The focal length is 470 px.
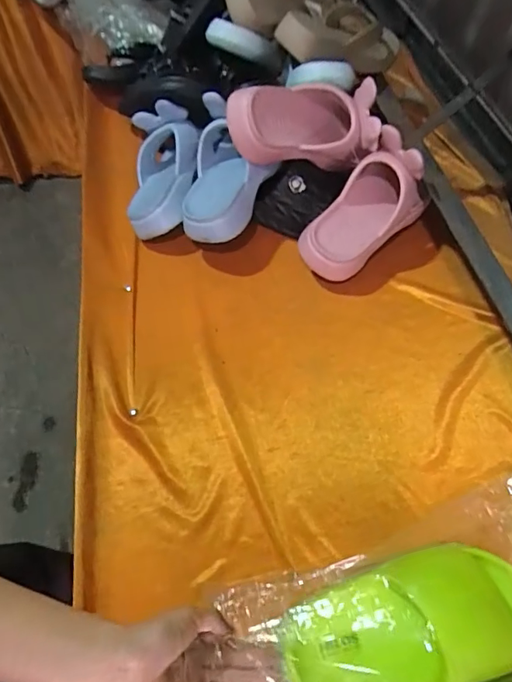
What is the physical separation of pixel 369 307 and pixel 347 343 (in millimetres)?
72

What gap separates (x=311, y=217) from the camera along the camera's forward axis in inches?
26.48

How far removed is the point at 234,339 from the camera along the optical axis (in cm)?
61.5

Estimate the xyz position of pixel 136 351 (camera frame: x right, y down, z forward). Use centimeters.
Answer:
(-15.4, 1.3, 60.7)

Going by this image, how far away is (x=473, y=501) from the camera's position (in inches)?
18.39

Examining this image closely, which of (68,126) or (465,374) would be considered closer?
(465,374)

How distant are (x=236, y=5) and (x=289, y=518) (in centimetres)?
72.2

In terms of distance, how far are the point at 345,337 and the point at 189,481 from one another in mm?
267

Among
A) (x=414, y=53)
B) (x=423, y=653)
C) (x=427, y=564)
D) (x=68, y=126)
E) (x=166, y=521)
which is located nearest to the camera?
(x=423, y=653)

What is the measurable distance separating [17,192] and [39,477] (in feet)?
3.752

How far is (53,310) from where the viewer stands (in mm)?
1513

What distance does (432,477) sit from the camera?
1.674 feet

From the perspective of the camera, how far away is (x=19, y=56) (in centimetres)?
153.5

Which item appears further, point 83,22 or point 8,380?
point 8,380

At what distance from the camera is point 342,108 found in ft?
2.075

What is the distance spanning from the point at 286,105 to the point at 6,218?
1.511 metres

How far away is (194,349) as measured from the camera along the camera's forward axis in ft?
2.005

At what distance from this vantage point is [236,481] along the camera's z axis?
20.16 inches

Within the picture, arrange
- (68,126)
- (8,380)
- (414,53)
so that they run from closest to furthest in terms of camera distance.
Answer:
(414,53), (8,380), (68,126)

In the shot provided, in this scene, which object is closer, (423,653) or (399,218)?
(423,653)

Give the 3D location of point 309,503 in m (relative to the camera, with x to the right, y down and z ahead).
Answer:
(0.057, 0.174, 0.504)

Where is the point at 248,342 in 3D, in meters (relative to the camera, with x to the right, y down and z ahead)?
(-0.009, 0.002, 0.608)

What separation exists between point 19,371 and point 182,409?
3.250 ft
